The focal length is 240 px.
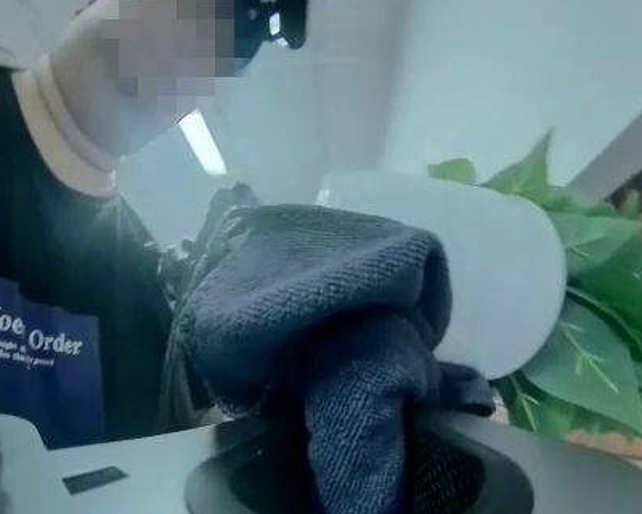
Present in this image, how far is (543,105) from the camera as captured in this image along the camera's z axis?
248 millimetres

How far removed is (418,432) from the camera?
0.065m

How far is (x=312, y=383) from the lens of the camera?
0.076 metres

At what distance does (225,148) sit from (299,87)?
956 millimetres

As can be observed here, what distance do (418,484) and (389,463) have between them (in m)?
0.018

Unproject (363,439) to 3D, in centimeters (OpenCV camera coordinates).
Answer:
(1.2, 5.6, 6.2)

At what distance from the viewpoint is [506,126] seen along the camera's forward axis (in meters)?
0.350

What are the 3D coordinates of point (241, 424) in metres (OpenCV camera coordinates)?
(-0.030, 0.058, 0.073)

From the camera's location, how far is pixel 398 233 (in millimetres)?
81

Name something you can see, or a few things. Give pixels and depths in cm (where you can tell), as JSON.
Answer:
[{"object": "dark blue cloth", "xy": [339, 365], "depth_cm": 7.3}, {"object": "pot", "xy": [499, 275]}, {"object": "leaves", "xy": [604, 317]}]

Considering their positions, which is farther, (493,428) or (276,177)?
(276,177)

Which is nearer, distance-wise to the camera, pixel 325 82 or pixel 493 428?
pixel 493 428

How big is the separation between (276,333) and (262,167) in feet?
9.538

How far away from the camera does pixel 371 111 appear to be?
1.896 metres

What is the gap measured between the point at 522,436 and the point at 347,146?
8.281ft

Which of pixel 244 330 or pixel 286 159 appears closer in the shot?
pixel 244 330

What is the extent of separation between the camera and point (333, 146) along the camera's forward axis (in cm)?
233.0

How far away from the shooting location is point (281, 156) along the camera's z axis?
100.29 inches
